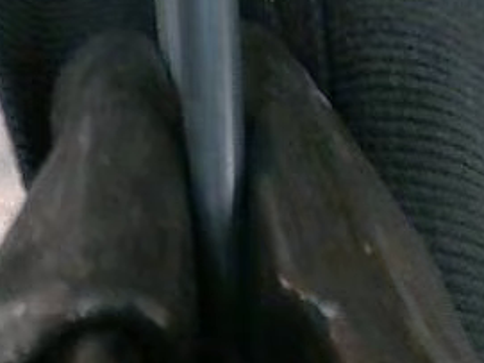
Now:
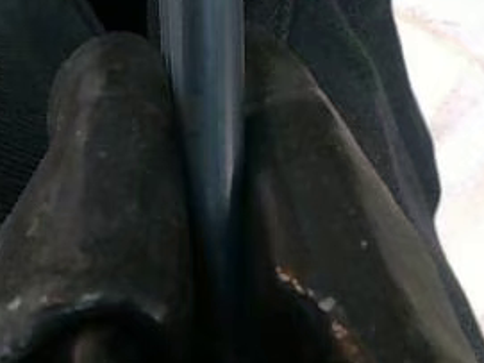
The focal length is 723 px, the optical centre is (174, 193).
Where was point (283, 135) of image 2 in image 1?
on the gripper
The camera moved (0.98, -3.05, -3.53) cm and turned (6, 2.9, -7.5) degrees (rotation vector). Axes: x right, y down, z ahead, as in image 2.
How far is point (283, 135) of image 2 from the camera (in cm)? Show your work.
In image 1: it moves with the camera, so can't triangulate
Depth by eye: about 6.7 cm
